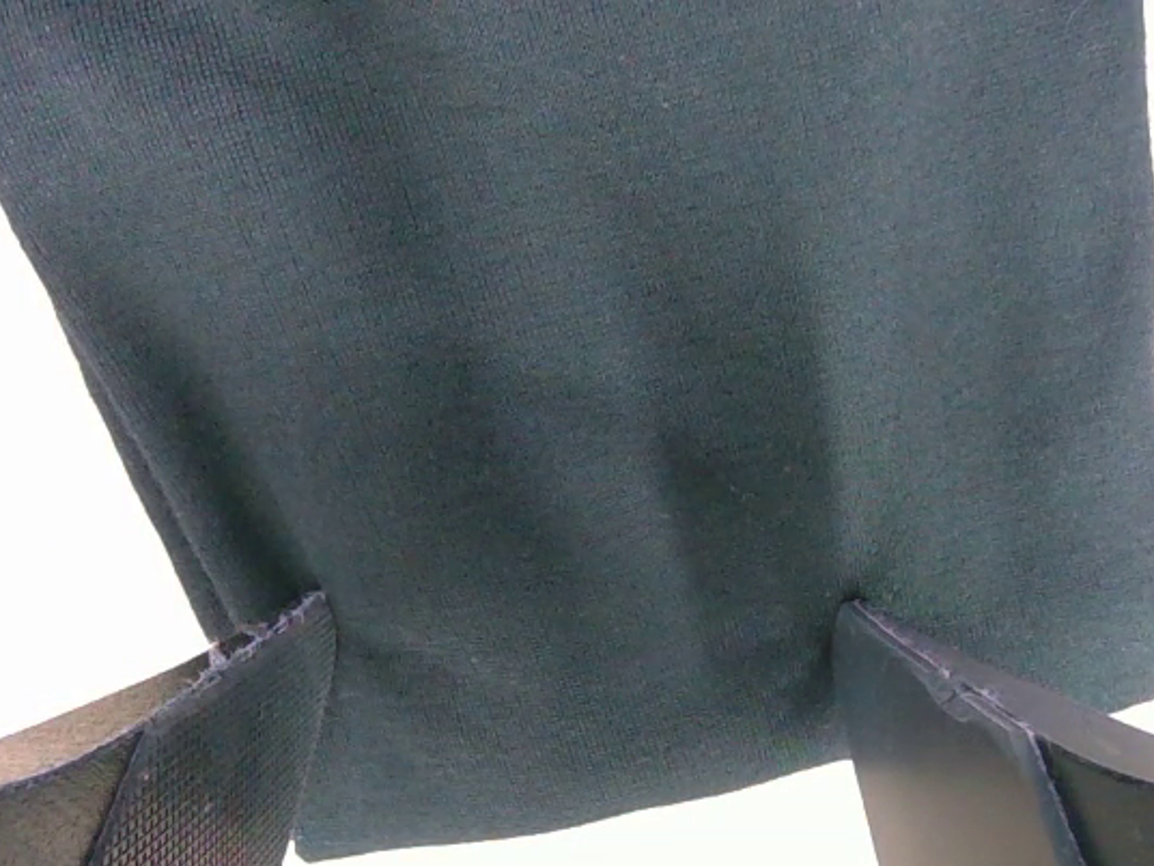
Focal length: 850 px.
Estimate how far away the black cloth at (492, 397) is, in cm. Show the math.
Actual span ~ 16.1 cm
Endpoints: (113, 429), (1152, 343)
Apparent span = sqrt((1152 - 113)**2 + (429 - 343)**2) = 1043 px
Depth = focal length * actual span / apparent span = 850 * 16.1 / 1043 = 13.1 cm
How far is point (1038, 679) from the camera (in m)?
0.151
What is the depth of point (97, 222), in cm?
11.0
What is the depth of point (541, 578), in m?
0.137
